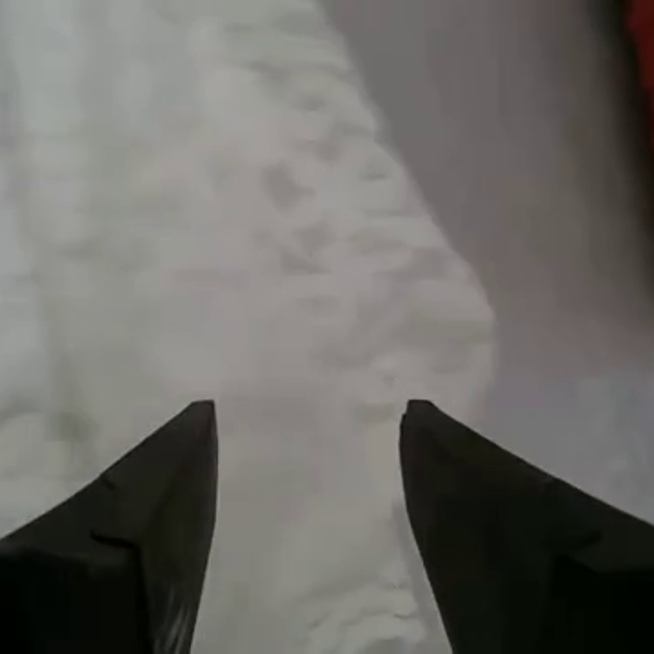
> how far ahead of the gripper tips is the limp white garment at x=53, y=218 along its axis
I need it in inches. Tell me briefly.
Still 3.6 inches.
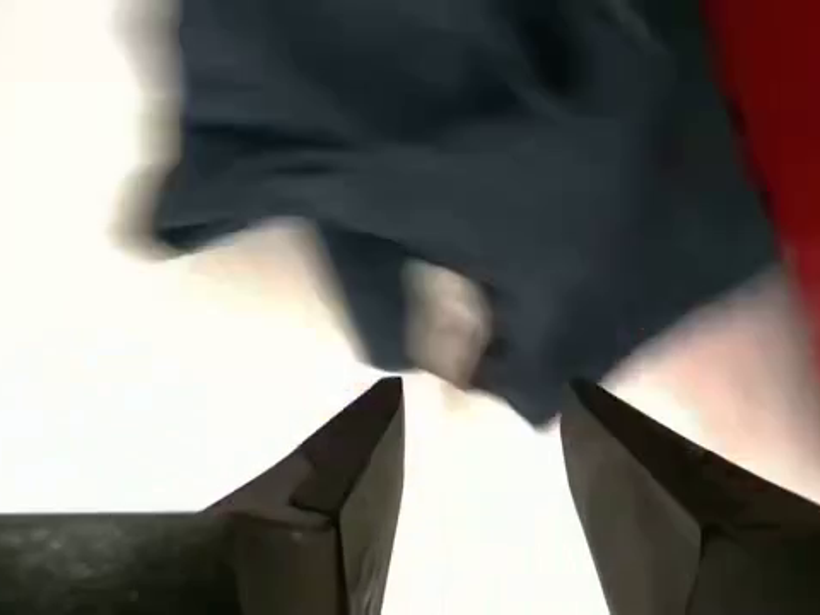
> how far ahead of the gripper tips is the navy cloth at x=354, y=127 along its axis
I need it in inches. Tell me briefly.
Still 4.9 inches.
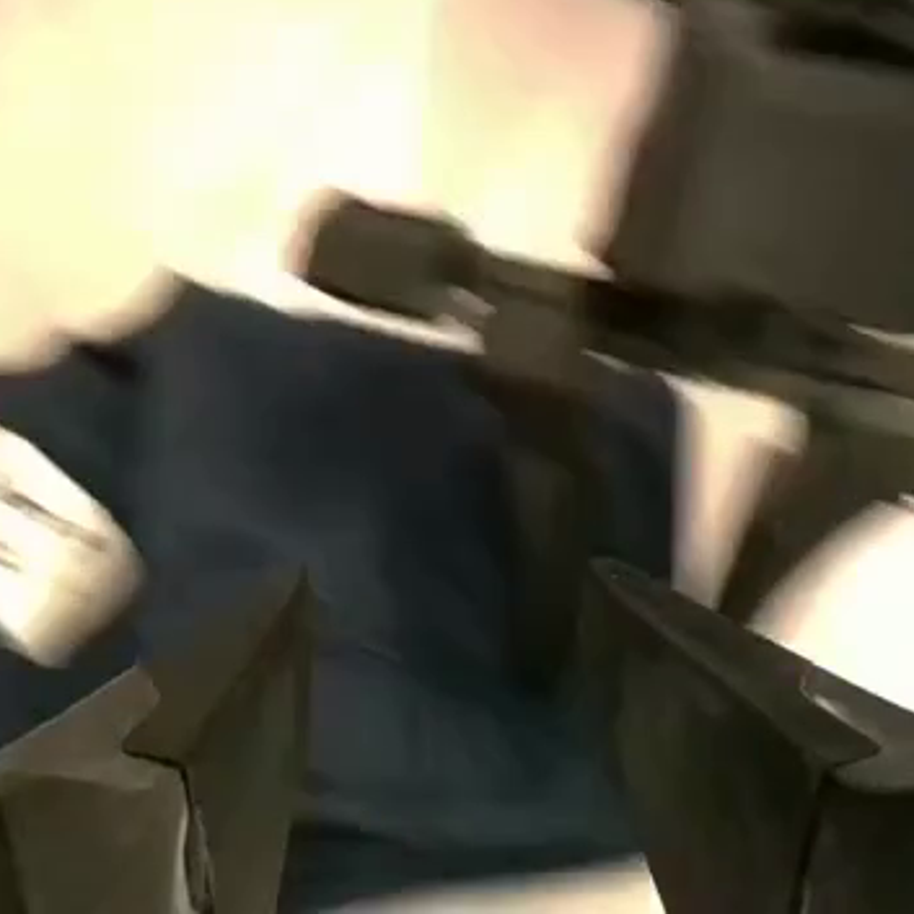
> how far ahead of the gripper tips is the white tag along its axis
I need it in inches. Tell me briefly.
Still 4.0 inches.
